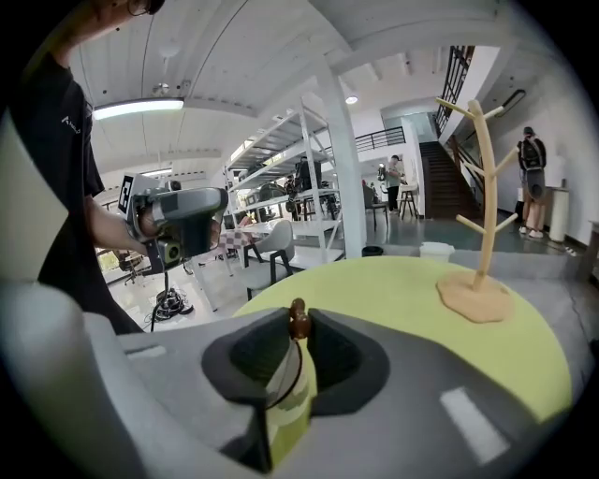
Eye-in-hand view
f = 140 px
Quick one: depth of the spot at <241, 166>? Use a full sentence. The z-distance from the camera to the spot at <241, 166> is 100.2 in.
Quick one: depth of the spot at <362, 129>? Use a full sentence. The z-distance from the camera to the spot at <362, 129> is 226.5 in.
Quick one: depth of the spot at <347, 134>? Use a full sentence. The z-distance from the camera to the spot at <347, 134> is 55.6 in.
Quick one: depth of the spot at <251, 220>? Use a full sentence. The z-distance from the camera to the spot at <251, 220> is 141.9 in.
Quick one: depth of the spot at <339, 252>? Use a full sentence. The z-distance from the camera to the spot at <339, 252> is 79.2 in.
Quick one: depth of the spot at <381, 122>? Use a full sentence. The z-distance from the camera to the spot at <381, 122> is 201.4 in.
